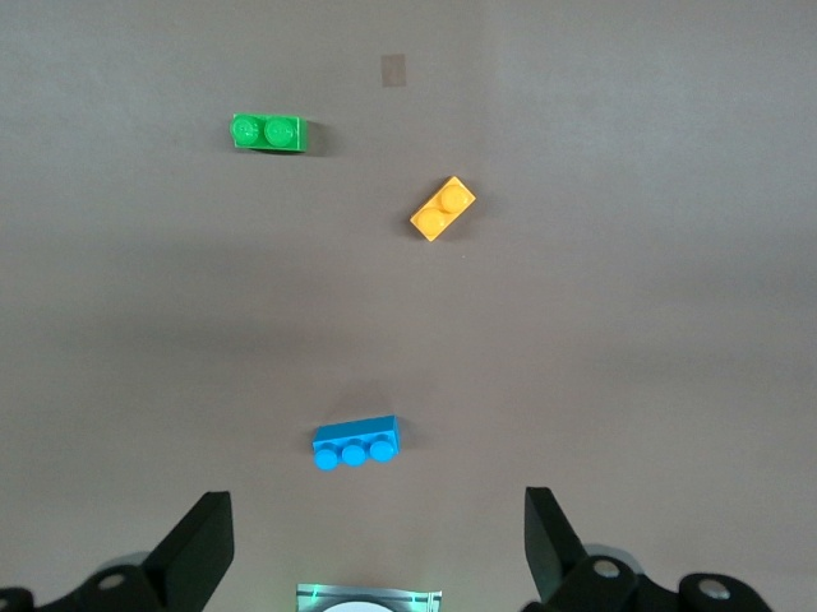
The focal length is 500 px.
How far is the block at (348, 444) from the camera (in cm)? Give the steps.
True size ≈ 9.9 cm
Opposite edges: (313, 450), (398, 437)
Apparent size = √((398 − 313)² + (450 − 437)²) = 86 px
Distance = focal length × true size ÷ apparent size = 500 × 9.9 ÷ 86 = 57.6 cm
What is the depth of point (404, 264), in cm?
54.6
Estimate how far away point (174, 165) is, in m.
0.517
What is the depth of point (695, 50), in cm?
48.4
